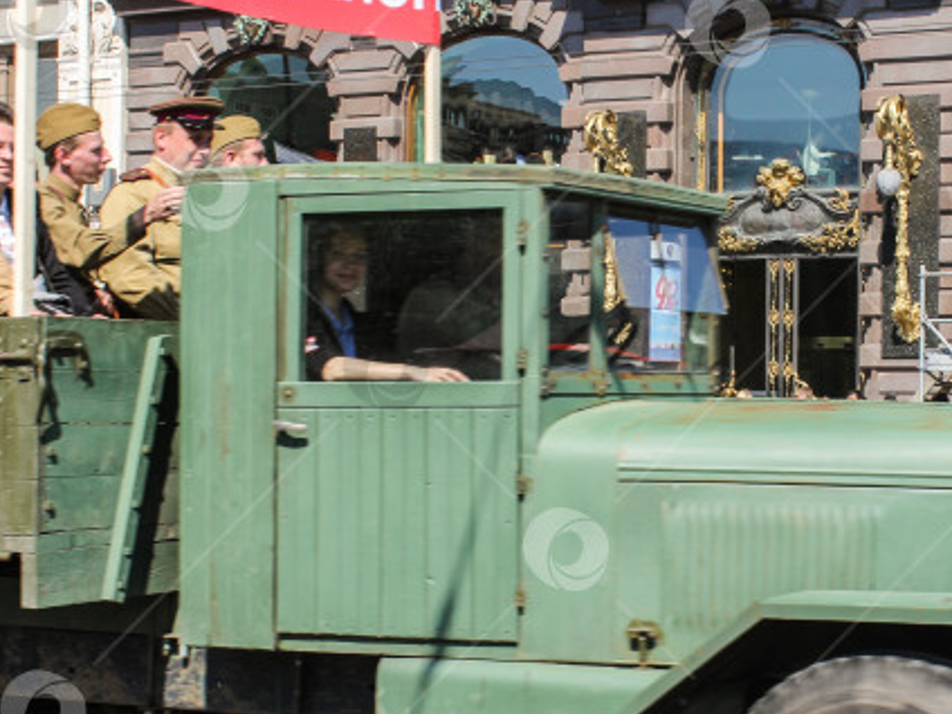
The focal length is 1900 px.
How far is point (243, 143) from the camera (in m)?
7.789
